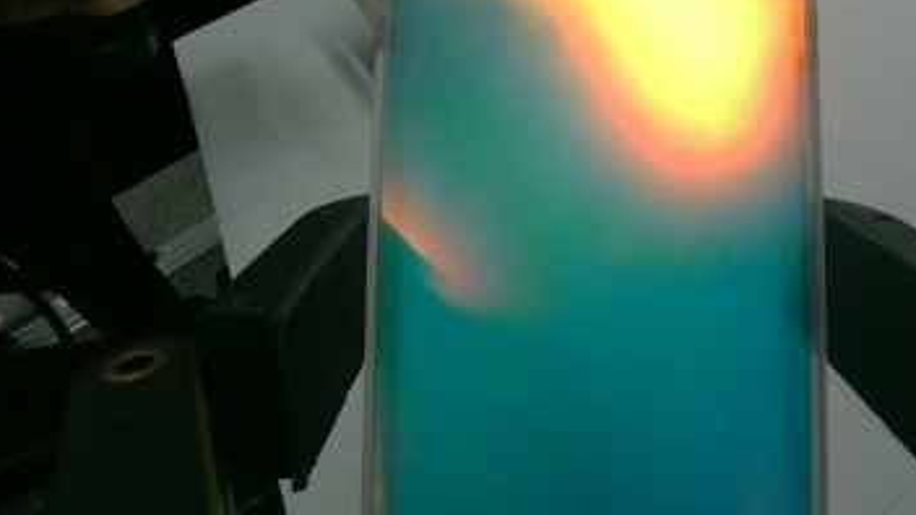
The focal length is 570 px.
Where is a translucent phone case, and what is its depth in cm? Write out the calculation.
Position in the image: (594, 362)
Opposite edges: (376, 202), (818, 202)
Span in pixels = 818 - 376 = 442 px
Actual span ~ 6.3 cm
Distance from the camera = focal length * actual span / span in pixels = 570 * 6.3 / 442 = 8.1 cm
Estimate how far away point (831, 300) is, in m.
0.082
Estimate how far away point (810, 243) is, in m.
0.079
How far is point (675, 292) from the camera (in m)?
0.077
